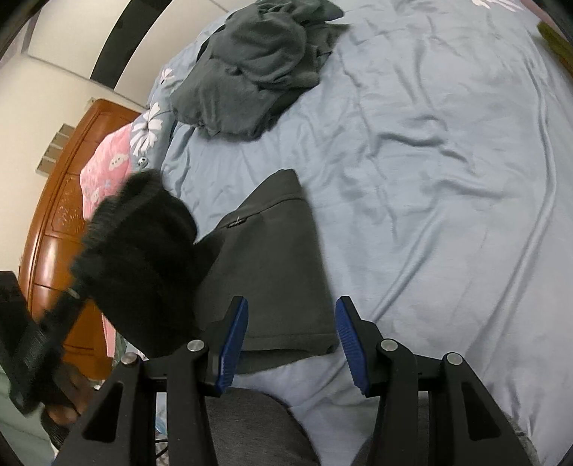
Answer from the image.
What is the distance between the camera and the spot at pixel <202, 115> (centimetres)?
The camera is 35.5 cm from the spot at pixel <202, 115>.
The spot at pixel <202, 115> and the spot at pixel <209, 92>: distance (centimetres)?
Somewhere around 5.7 cm.
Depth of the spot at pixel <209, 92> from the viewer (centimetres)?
Roughly 30.8 cm.
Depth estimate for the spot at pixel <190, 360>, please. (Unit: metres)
About 0.064 m from the camera.
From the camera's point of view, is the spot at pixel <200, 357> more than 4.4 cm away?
yes
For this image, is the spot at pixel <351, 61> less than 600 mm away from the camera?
yes
